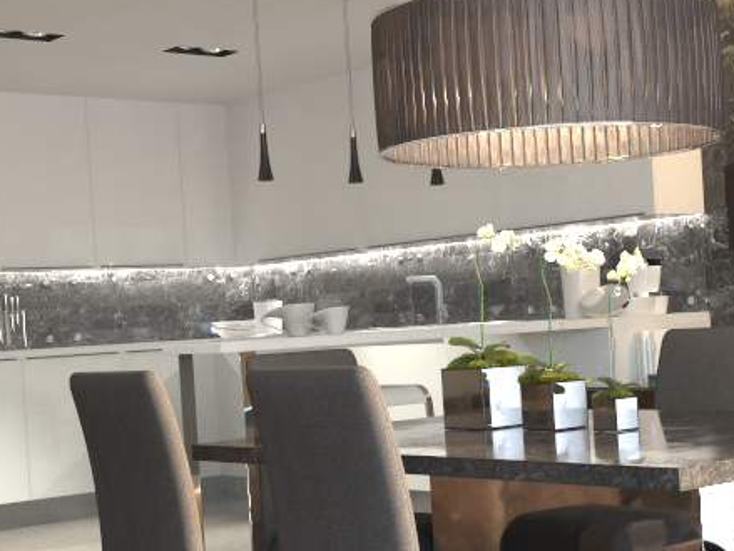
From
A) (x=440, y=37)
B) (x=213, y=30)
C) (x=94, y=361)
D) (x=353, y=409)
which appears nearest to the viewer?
(x=353, y=409)

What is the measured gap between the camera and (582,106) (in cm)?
300

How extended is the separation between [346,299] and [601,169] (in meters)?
2.66

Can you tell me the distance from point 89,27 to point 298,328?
204 centimetres

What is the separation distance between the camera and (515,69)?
3.02 meters

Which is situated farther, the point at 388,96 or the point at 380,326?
the point at 380,326

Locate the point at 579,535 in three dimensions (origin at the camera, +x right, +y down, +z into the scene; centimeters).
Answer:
(47, 58, 325)

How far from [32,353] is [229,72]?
1942mm

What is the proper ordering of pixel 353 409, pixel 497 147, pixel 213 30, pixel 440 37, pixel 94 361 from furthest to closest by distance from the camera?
pixel 94 361, pixel 213 30, pixel 497 147, pixel 440 37, pixel 353 409

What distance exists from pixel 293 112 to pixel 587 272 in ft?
18.8

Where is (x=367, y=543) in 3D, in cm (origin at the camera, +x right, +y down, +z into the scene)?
(0, 45, 245)

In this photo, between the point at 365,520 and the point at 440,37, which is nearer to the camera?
the point at 365,520

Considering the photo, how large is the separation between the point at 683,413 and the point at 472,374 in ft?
1.85

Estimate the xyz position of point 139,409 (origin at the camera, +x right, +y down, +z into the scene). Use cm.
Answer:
(-45, 27, 298)

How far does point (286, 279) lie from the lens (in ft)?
32.2

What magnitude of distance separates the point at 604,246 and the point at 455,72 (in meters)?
4.51

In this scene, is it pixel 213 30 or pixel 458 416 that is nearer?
pixel 458 416

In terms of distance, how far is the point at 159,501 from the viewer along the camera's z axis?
300 centimetres

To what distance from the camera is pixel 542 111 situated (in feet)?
9.85

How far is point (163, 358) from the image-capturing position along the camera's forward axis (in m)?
9.05

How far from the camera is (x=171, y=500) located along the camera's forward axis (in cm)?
297

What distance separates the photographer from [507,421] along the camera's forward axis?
11.6 feet

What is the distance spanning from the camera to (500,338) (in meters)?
7.10
